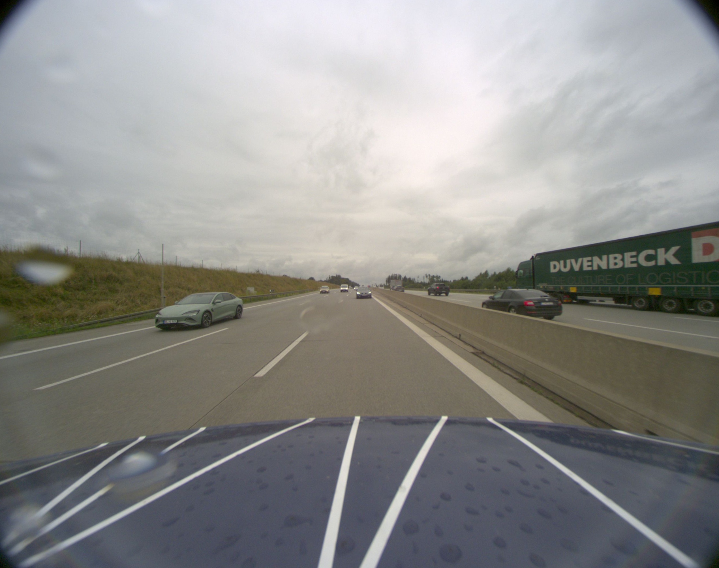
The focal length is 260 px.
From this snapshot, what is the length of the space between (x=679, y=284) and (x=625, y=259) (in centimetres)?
283

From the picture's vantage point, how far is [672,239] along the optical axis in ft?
40.8

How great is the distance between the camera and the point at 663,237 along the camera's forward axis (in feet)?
42.0

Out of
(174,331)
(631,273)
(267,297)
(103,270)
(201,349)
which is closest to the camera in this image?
(201,349)

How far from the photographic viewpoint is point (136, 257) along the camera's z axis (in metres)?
23.9

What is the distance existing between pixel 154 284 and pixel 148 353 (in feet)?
64.4

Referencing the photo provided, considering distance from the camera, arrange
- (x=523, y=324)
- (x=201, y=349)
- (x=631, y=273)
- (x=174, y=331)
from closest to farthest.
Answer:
(x=201, y=349) → (x=174, y=331) → (x=523, y=324) → (x=631, y=273)

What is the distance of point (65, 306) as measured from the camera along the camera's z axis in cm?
1425

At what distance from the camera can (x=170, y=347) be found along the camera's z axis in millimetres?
7773

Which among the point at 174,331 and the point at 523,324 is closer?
the point at 174,331

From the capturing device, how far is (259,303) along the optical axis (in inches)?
1067

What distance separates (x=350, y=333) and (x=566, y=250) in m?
18.5

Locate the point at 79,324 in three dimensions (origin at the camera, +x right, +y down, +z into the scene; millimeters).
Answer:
(-12867, 1861, 11717)

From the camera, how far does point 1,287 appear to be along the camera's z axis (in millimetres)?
12933

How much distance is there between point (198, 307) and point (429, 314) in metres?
9.87

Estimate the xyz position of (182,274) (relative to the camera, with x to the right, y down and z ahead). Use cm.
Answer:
(-1911, -106, 2764)

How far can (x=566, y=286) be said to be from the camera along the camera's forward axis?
1883cm

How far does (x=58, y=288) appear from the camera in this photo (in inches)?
594

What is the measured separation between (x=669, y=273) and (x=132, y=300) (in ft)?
106

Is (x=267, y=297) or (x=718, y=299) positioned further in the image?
(x=267, y=297)

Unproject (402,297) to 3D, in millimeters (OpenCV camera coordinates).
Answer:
(3347, 1101, 20211)

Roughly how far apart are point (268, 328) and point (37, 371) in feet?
19.9

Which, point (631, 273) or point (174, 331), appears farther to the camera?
point (631, 273)
